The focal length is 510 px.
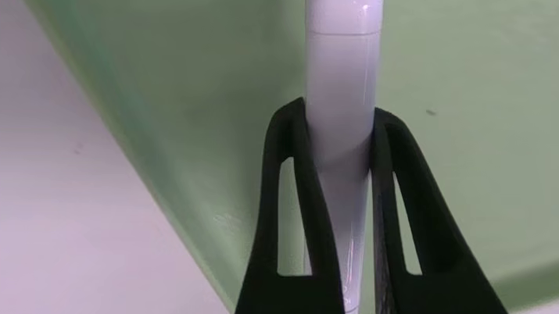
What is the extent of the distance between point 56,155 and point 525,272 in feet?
0.575

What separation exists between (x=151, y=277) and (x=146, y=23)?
99 mm

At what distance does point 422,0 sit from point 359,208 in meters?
0.062

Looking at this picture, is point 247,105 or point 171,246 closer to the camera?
point 247,105

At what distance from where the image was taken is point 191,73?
0.152 m

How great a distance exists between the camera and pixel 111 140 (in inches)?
6.55

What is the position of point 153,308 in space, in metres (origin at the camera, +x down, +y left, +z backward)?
(0.060, 0.050, -0.204)

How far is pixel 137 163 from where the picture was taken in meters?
0.171

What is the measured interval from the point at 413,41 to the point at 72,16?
0.325 feet

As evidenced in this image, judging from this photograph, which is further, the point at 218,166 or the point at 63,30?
the point at 218,166

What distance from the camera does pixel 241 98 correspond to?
0.511 feet

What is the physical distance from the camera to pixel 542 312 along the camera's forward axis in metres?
0.204

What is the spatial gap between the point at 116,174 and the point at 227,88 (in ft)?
0.167

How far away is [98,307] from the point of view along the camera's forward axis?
203mm

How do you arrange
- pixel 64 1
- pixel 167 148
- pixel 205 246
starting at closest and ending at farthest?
pixel 64 1, pixel 167 148, pixel 205 246

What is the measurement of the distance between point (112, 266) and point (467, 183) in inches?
5.23

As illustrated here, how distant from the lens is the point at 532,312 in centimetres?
20.4

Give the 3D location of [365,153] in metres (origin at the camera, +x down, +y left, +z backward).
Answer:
(-0.001, -0.021, -0.123)

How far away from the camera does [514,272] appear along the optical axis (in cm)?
19.1

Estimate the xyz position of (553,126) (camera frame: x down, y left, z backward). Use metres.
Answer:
(-0.010, -0.089, -0.160)

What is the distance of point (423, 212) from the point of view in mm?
101

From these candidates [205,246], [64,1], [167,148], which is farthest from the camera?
[205,246]

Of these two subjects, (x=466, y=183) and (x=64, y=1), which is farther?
(x=466, y=183)
